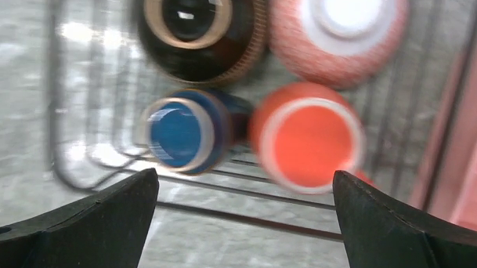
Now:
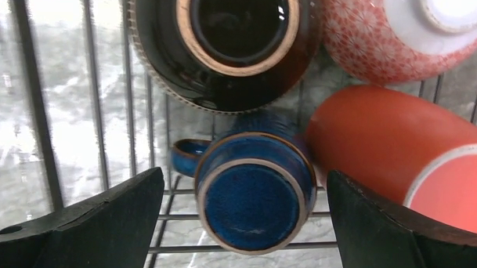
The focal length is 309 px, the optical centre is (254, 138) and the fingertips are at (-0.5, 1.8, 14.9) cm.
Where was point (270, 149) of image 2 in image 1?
[199, 98]
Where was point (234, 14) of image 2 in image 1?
[187, 9]
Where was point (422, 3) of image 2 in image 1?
[314, 14]
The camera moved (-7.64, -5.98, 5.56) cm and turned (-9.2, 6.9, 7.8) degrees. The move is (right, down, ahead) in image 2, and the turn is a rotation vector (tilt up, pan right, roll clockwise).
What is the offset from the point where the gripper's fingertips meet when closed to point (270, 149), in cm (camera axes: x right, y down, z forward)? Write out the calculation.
In image 1: (199, 98)
Lens distortion: small
Corrected for the turn = (199, 98) rotated by (9.2, -6.9, -7.8) degrees = (148, 55)
Parallax in x = 148 - 270 = -122 px
Pixels from centre = 148 - 254 = -106 px
Depth = (focal length * move right - pixels from centre * move ahead) / parallax = (309 * (-7.64) - (-106) * 5.56) / (-122) = (-2360.76 - (-589.36)) / (-122) = -1771.4 / (-122) = 14.5 cm
Right of the camera = (x - centre x) * depth / focal length = (270 - 254) * 14.5 / 309 = 0.8 cm
Down from the camera = (y - centre y) * depth / focal length = (149 - 138) * 14.5 / 309 = 0.5 cm
Offset = (right, down, depth) - fingertips = (0.8, 0.5, 14.5) - (-0.5, 1.8, 14.9) = (1.3, -1.3, -0.4) cm
Would closing now pinch that exact spot? maybe
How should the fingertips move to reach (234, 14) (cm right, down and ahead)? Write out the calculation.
In image 1: (187, 9)
Lens distortion: small
Corrected for the turn = (187, 9) rotated by (9.2, -6.9, -7.8) degrees = (116, -46)
Parallax in x = 116 - 234 = -118 px
Pixels from centre = 116 - 254 = -138 px
Depth = (focal length * move right - pixels from centre * move ahead) / parallax = (309 * (-7.64) - (-138) * 5.56) / (-118) = (-2360.76 - (-767.28)) / (-118) = -1593.48 / (-118) = 13.5 cm
Right of the camera = (x - centre x) * depth / focal length = (234 - 254) * 13.5 / 309 = -0.9 cm
Down from the camera = (y - centre y) * depth / focal length = (14 - 138) * 13.5 / 309 = -5.4 cm
Offset = (right, down, depth) - fingertips = (-0.9, -5.4, 13.5) - (-0.5, 1.8, 14.9) = (-0.4, -7.2, -1.4) cm
Would closing now pinch that exact spot? no
